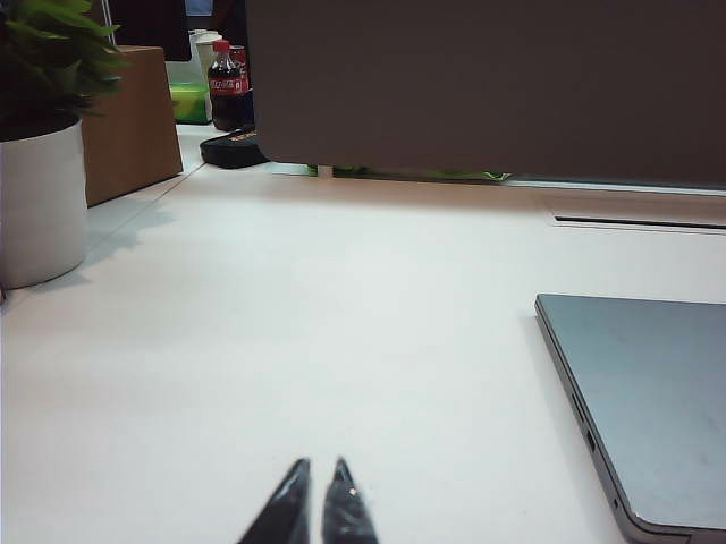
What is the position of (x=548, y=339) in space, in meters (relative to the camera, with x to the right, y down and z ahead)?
(0.135, 0.051, 0.398)

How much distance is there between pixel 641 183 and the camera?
77.8cm

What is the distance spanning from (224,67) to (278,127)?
30.7 centimetres

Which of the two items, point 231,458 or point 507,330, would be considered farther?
point 507,330

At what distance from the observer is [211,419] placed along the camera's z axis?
1.072 feet

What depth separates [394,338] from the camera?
41.0cm

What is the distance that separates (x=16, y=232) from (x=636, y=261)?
597mm

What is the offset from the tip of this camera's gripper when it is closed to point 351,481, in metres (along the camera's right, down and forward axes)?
(-0.003, 0.078, 0.192)

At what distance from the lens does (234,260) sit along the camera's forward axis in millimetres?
530

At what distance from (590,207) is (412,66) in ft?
0.999

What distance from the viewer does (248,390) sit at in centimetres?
35.2

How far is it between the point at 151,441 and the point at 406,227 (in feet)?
1.261

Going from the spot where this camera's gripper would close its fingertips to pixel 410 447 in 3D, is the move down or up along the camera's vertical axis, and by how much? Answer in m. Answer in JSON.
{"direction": "down", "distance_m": 0.066}

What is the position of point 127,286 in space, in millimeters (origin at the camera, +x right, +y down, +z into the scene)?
(-226, 12, 477)

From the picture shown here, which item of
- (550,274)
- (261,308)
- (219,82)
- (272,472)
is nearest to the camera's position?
(272,472)

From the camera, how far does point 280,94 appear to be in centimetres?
73.1

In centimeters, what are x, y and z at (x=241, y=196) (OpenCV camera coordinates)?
(-17.9, -10.5, 70.1)

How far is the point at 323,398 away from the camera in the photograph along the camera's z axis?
0.347m

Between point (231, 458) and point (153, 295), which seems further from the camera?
point (153, 295)

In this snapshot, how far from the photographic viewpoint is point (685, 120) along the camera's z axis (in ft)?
2.257

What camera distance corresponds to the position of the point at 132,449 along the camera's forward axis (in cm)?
30.5

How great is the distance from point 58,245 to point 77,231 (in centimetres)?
2.3

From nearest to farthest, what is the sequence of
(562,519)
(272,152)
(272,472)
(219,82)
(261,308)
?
(562,519) < (272,472) < (261,308) < (272,152) < (219,82)

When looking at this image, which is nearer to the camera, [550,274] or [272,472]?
[272,472]

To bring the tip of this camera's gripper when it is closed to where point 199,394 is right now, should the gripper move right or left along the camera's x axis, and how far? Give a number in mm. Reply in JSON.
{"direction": "left", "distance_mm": 108}

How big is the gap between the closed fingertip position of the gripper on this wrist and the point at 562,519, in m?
0.222

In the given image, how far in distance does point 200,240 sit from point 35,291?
0.162 meters
